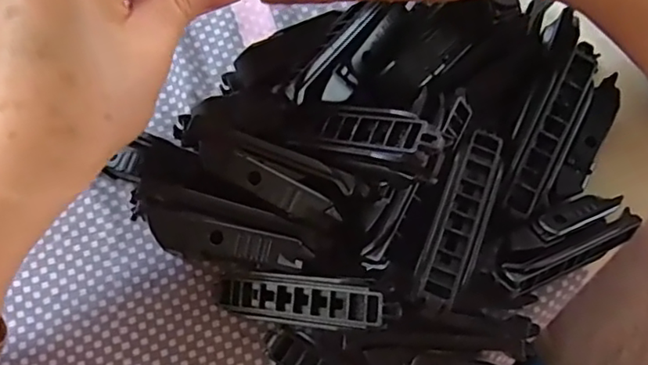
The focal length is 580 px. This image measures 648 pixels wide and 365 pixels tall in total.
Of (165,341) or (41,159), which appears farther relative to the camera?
(165,341)

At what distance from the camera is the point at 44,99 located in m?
0.175

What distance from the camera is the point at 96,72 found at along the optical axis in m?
0.184

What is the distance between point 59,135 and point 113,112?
0.061ft

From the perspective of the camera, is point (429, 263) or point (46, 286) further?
point (46, 286)

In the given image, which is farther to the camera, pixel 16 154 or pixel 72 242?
pixel 72 242

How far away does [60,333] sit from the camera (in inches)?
9.97

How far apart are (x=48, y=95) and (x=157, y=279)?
0.362ft

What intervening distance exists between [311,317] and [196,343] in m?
0.059

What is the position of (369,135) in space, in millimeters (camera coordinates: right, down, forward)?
(17, -17, 213)

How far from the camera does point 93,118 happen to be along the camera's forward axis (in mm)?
185

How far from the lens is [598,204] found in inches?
9.86

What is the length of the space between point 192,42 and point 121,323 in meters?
0.137

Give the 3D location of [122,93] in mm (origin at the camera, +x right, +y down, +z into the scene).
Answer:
(-67, -29, 192)

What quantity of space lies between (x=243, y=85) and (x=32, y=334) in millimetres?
143

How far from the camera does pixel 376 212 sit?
22.5cm

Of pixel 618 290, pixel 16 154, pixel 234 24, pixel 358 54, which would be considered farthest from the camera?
pixel 618 290

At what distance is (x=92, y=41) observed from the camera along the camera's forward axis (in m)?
0.182

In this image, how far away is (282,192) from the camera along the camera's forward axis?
0.734 feet

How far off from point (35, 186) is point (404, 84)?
0.145m

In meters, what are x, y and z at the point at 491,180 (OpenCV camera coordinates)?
(0.067, -0.001, 0.232)

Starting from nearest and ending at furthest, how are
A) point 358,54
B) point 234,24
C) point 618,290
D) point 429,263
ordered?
point 429,263 → point 358,54 → point 234,24 → point 618,290

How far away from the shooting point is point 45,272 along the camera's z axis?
26.0 cm
